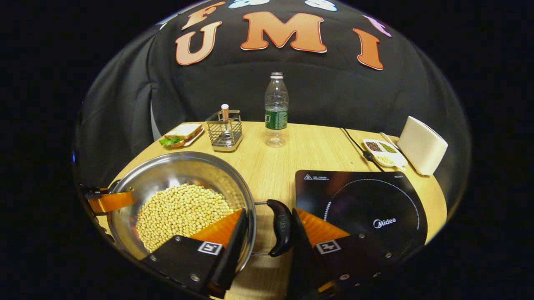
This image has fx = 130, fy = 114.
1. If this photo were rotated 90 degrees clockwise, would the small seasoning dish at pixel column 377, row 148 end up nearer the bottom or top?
Bottom.
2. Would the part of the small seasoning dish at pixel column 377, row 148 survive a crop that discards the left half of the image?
Yes.
